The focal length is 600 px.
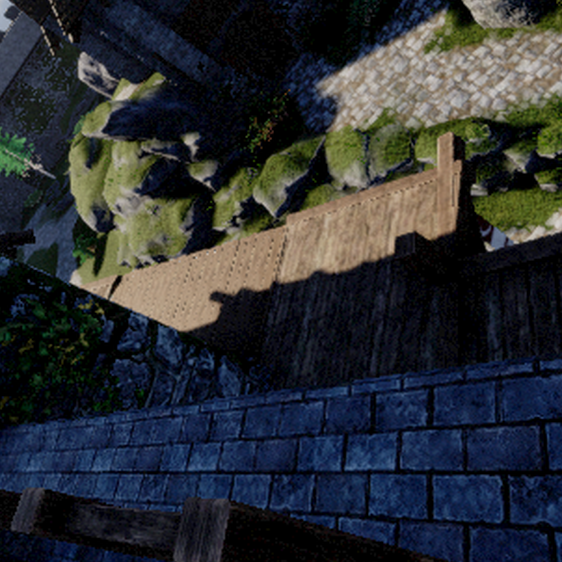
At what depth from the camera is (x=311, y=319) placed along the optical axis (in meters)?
10.4

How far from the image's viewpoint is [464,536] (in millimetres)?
2772

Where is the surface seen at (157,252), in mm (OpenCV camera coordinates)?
(-5008, -1304, 24099)

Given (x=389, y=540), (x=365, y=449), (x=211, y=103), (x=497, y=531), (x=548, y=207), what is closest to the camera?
(x=497, y=531)

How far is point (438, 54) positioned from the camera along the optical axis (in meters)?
17.0

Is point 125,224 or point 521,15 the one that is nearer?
point 521,15

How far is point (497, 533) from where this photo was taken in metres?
2.67

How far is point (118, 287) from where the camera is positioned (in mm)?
17808

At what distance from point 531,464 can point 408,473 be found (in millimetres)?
629

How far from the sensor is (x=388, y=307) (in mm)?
9185

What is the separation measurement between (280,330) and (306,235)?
189cm

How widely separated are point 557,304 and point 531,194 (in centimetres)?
887

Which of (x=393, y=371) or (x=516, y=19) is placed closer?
(x=393, y=371)

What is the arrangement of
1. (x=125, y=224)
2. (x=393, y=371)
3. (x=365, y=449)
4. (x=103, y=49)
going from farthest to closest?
(x=103, y=49), (x=125, y=224), (x=393, y=371), (x=365, y=449)

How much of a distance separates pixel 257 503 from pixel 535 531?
5.64 ft

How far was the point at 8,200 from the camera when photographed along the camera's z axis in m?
62.9

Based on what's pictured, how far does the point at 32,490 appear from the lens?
6.72ft

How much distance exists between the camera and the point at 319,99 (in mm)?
19930

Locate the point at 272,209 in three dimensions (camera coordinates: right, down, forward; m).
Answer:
(-0.29, -2.48, 19.65)

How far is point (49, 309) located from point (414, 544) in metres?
6.72

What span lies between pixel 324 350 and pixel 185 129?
538 inches

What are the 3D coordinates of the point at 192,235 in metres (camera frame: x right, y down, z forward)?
(-3.35, -1.84, 22.42)

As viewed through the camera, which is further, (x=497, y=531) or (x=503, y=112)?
(x=503, y=112)
